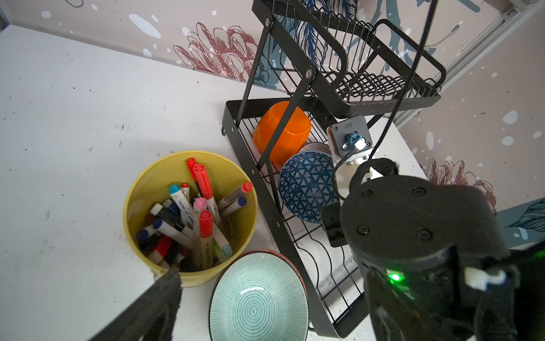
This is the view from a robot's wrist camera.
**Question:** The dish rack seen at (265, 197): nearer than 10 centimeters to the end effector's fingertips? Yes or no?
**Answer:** No.

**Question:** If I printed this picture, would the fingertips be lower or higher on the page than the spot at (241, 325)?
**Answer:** Higher.

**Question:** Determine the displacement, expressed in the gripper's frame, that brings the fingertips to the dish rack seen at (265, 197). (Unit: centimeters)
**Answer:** 0.6 left, 10.3 down, 21.0 forward

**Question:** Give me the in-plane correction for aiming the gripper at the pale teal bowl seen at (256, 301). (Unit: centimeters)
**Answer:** 1.8 left, 17.6 down

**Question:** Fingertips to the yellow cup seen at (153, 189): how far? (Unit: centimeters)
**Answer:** 16.9

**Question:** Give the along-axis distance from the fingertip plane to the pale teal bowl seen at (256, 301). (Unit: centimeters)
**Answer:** 9.1

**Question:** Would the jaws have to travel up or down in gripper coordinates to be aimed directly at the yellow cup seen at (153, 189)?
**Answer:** down

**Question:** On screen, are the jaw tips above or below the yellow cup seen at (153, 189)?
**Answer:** Below.

